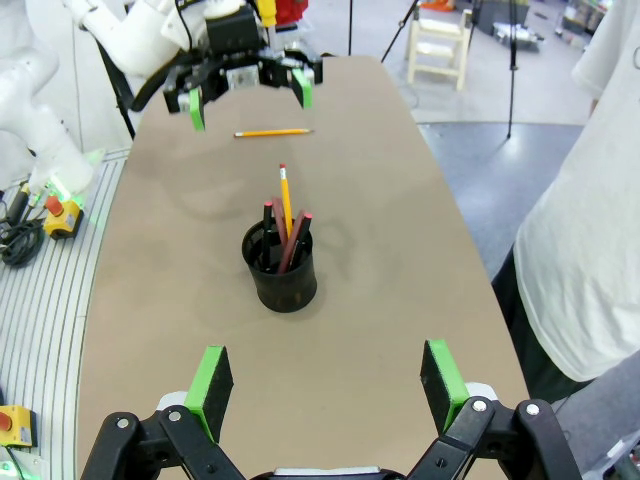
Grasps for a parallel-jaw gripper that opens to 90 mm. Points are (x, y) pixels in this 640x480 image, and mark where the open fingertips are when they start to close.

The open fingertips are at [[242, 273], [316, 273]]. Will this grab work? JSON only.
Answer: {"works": true}

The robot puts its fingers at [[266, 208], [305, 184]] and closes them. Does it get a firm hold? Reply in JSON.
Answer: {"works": true}

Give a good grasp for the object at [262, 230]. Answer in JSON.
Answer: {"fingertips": [[242, 261], [316, 245]]}

